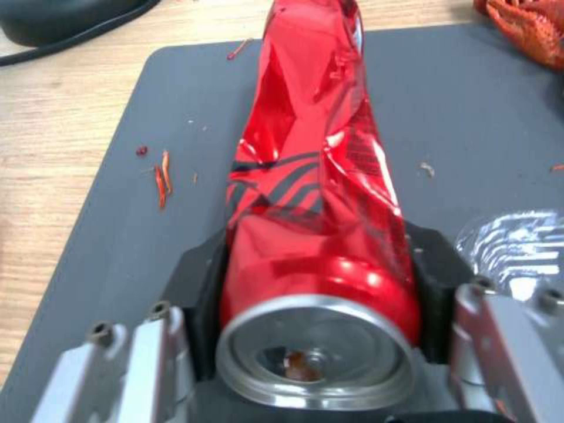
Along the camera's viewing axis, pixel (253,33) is 10.9 inches out.
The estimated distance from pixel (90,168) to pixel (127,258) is 3.0 inches.
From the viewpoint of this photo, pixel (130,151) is 8.0 inches away.
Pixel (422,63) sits 9.1 inches from the camera.
